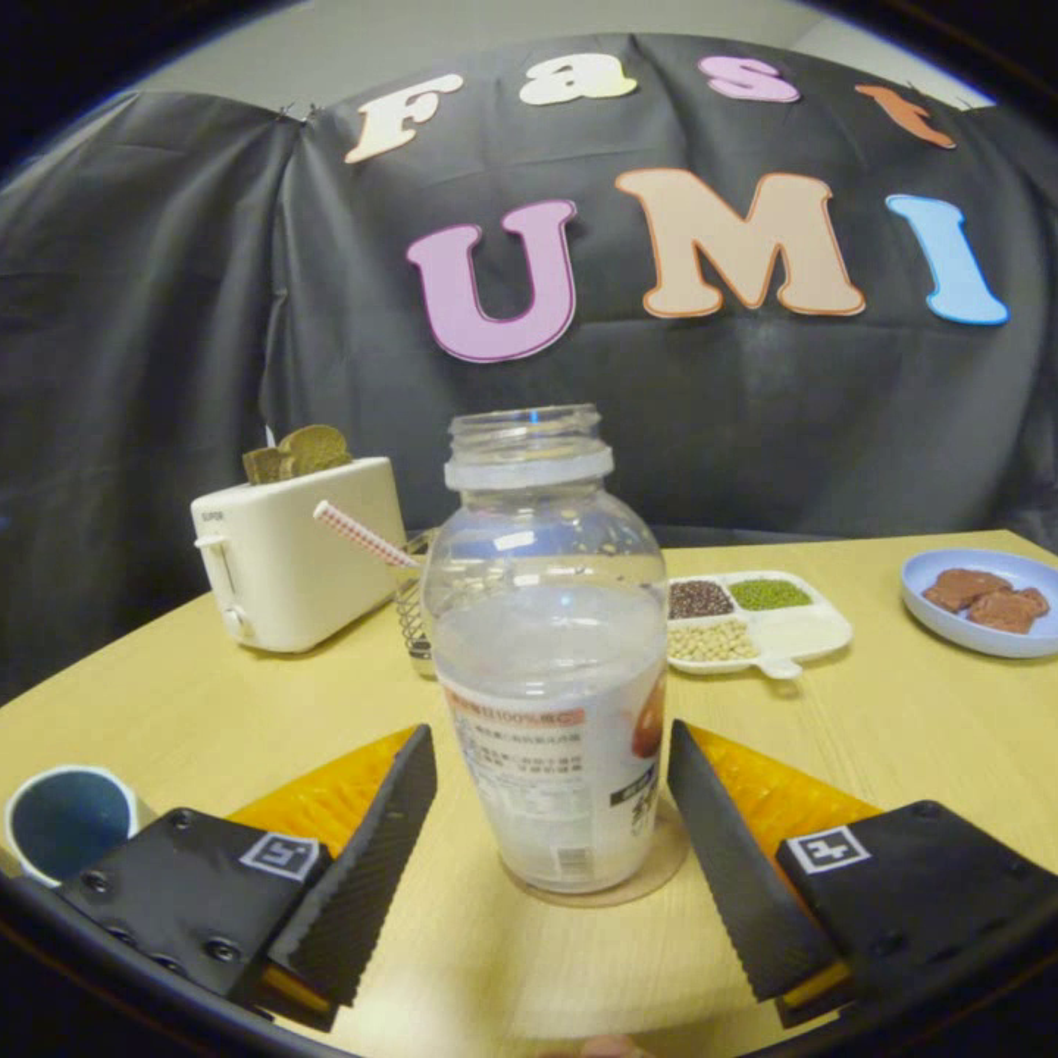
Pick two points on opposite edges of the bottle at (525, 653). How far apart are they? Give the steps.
Real size ≈ 5.2 cm
Edges: (434, 662), (665, 640)
Apparent size = √((665 − 434)² + (662 − 640)²) = 232 px
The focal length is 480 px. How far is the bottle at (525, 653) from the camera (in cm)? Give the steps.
Depth = focal length × real size / apparent size = 480 × 5.2 / 232 = 10.8 cm
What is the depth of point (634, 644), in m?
0.101
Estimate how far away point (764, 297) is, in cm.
54.9
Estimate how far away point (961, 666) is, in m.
0.230
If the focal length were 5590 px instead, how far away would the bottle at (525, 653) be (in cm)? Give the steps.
Depth = focal length × real size / apparent size = 5590 × 5.2 / 232 = 125.3 cm
